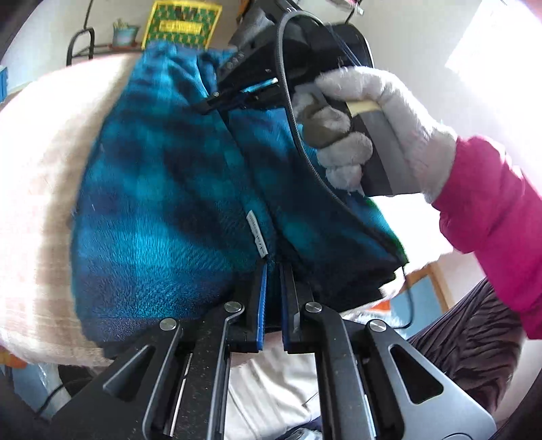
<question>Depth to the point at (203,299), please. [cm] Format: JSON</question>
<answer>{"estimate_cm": 10}</answer>
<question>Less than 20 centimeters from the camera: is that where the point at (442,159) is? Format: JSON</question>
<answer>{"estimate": true}</answer>
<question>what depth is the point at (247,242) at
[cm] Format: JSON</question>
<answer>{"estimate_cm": 13}</answer>
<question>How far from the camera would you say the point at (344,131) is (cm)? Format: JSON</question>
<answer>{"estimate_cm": 14}</answer>
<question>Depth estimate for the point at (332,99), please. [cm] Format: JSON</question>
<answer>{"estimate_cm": 14}</answer>
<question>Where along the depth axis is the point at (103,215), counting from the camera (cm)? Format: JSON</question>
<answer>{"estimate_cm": 10}</answer>
